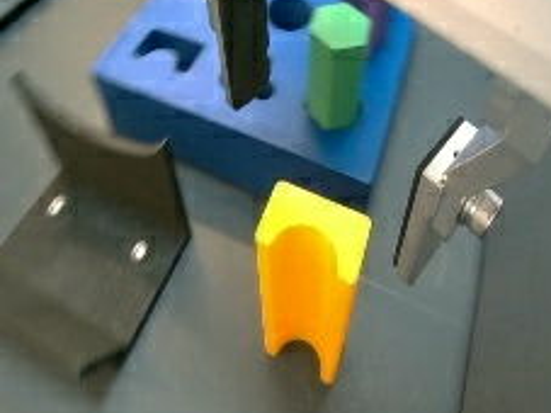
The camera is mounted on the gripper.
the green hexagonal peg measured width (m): 0.03
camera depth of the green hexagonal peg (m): 0.24
